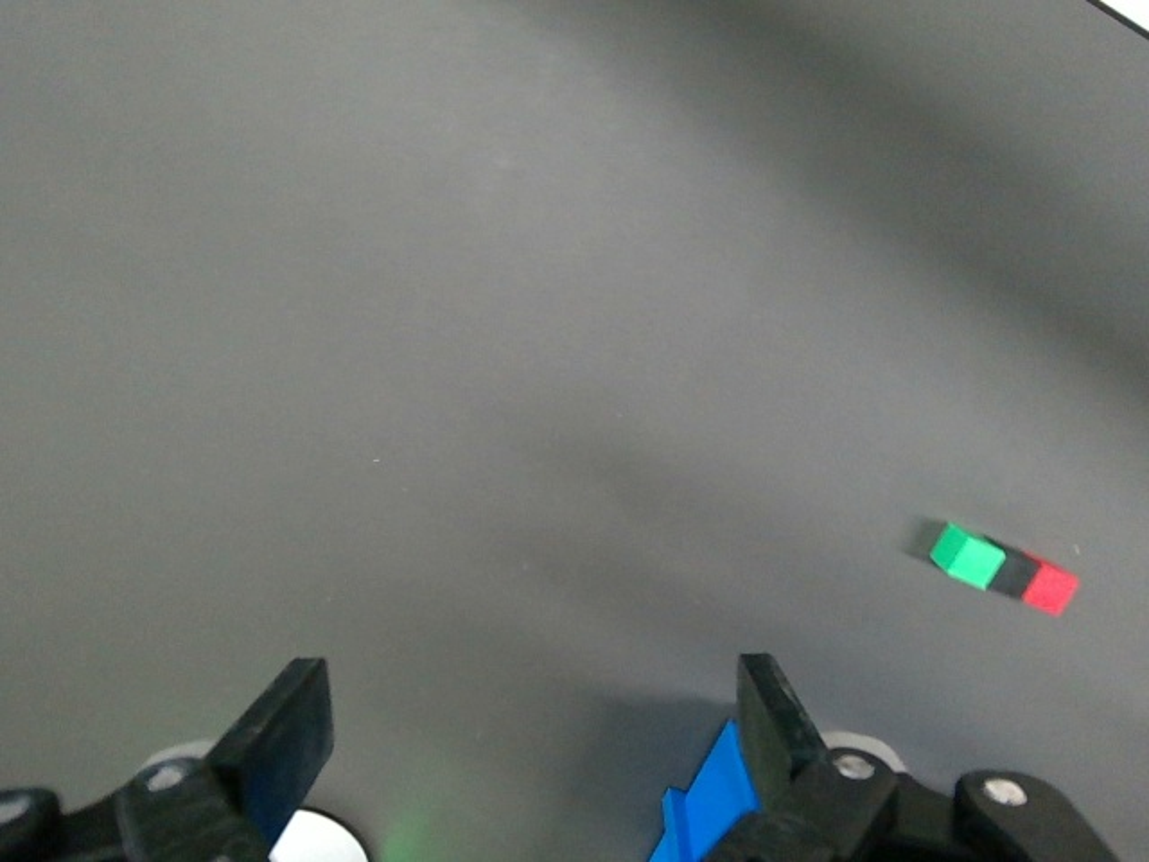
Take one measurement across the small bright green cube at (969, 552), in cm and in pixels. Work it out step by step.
Actual span ≈ 4.0 cm
Edge pixels: (957, 578), (977, 537)
Apparent span = √((977 - 957)² + (578 - 537)²) = 46 px
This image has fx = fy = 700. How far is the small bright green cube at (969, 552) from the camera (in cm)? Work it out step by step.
Distance = focal length × actual span / apparent span = 700 × 4.0 / 46 = 60.9 cm
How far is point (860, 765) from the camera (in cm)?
10.4
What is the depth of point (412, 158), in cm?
53.8
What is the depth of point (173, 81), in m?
0.529
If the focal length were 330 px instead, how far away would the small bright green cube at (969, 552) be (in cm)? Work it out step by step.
Distance = focal length × actual span / apparent span = 330 × 4.0 / 46 = 28.7 cm
